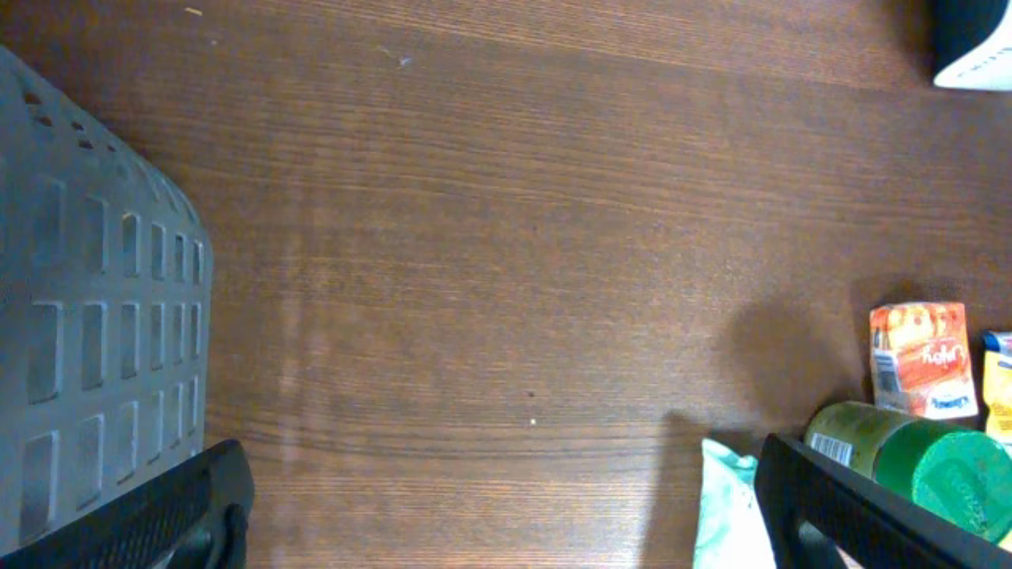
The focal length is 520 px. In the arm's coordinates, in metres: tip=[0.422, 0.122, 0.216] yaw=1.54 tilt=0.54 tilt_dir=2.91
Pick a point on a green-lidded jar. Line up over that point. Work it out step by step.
Green-lidded jar: at (936, 460)
Going straight down, the gripper lands at: (462, 365)
Gap right in the picture: about 0.247 m
Gap up in the picture: about -0.044 m
Picture right, in the arm's axes = (cos(yaw), sin(yaw)) = (cos(1.54), sin(1.54)) = (0.031, 1.000)
Picture up, in the arm's axes = (-sin(yaw), cos(yaw)) = (-1.000, 0.031)
Move = gap right * picture right + gap up * picture up = 0.247 * (0.031, 1.000) + (-0.044) * (-1.000, 0.031) = (0.052, 0.246) m
New position = tip + move = (0.422, 0.122) + (0.052, 0.246) = (0.474, 0.368) m
Distance to move = sqrt(0.052^2 + 0.246^2) = 0.251 m
Lined up already (within 0.02 m)? 0.251 >= 0.02, so no
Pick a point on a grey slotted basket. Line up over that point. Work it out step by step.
Grey slotted basket: at (106, 266)
Going straight down, the gripper lands at: (462, 365)
Gap right in the picture: about -0.132 m
Gap up in the picture: about 0.046 m
Picture right, in the arm's axes = (cos(yaw), sin(yaw)) = (cos(1.54), sin(1.54)) = (0.031, 1.000)
Picture up, in the arm's axes = (-sin(yaw), cos(yaw)) = (-1.000, 0.031)
Move = gap right * picture right + gap up * picture up = -0.132 * (0.031, 1.000) + 0.046 * (-1.000, 0.031) = (-0.050, -0.131) m
New position = tip + move = (0.422, 0.122) + (-0.050, -0.131) = (0.372, -0.009) m
Distance to move = sqrt((-0.050)^2 + (-0.131)^2) = 0.140 m
Lined up already (within 0.02 m)? 0.140 >= 0.02, so no
